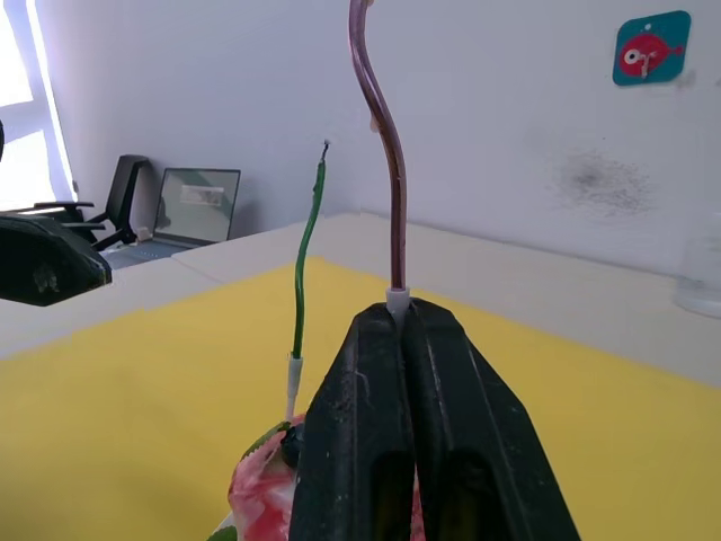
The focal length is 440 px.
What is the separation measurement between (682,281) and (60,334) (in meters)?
0.655

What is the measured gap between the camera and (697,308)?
45.0cm

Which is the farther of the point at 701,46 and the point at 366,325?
the point at 701,46

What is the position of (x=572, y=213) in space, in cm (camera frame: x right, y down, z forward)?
(30.2, -7.9, 62.4)

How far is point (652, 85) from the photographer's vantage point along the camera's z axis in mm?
521

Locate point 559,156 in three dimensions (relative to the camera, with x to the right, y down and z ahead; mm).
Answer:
(280, -160, 617)

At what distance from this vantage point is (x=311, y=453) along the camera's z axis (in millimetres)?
60

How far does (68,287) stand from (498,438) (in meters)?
0.143

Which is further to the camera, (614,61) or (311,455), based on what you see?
(614,61)

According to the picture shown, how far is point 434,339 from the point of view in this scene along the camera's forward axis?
0.250ft

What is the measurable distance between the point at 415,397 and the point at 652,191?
61.0cm

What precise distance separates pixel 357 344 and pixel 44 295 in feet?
0.413

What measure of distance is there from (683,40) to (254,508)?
0.630 meters

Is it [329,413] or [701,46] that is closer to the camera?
[329,413]

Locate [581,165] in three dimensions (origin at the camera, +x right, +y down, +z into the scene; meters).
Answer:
(0.304, -0.143, 0.600)

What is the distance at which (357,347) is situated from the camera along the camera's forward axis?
0.075 metres

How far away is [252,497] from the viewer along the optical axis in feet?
0.463

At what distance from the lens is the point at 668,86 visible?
1.677 ft

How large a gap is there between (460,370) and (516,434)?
12 millimetres

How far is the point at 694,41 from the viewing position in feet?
1.592

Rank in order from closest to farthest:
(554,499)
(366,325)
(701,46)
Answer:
(554,499)
(366,325)
(701,46)

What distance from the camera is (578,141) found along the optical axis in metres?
0.595

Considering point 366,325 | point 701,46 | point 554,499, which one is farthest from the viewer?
point 701,46
